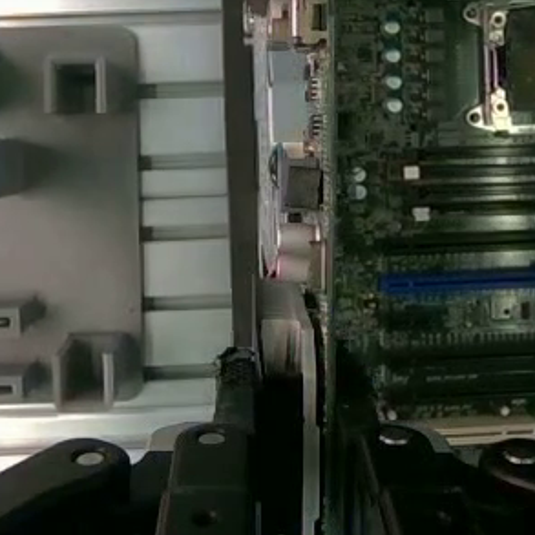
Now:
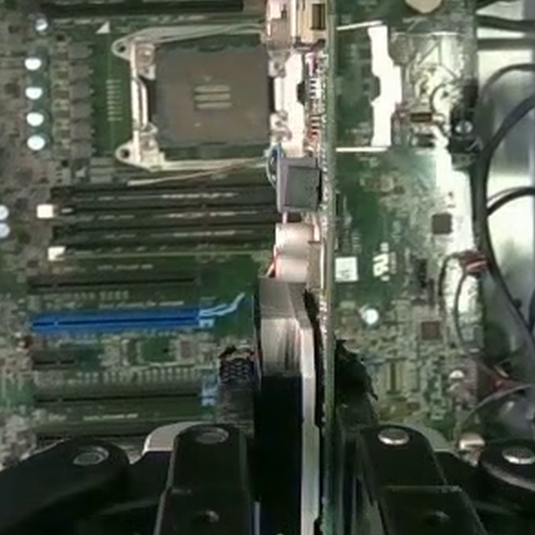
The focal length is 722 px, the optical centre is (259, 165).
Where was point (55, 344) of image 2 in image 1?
[400, 305]
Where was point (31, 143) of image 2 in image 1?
[389, 106]
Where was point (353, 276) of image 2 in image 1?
out of view
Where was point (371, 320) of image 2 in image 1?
out of view
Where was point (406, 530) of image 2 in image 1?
on the gripper
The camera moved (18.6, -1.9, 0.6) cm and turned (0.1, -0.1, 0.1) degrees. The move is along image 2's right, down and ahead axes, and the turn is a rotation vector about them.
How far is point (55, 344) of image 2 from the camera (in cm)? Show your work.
Match in image 1: (400, 305)
Lens distortion: small
Corrected for the turn = (400, 305) rotated by (-0.1, 0.1, -0.1) degrees = (402, 306)
Shift in x = 402 - 55 = 347 px
Pixels from centre = 402 - 259 = 143 px
Depth = (focal length · move right - pixels from centre · move ahead) / shift = (722 · 18.6 - 143 · 0.6) / 347 = (13429.2 - 85.8) / 347 = 13343.4 / 347 = 38.5 cm
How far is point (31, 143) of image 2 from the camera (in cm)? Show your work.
Match in image 1: (389, 106)
Lens distortion: small
Corrected for the turn = (389, 106) rotated by (-0.1, 0.1, -0.1) degrees = (390, 107)
Shift in x = 390 - 31 = 359 px
Pixels from centre = 390 - 259 = 131 px
Depth = (focal length · move right - pixels from centre · move ahead) / shift = (722 · 18.6 - 131 · 0.6) / 359 = (13429.2 - 78.6) / 359 = 13350.6 / 359 = 37.2 cm
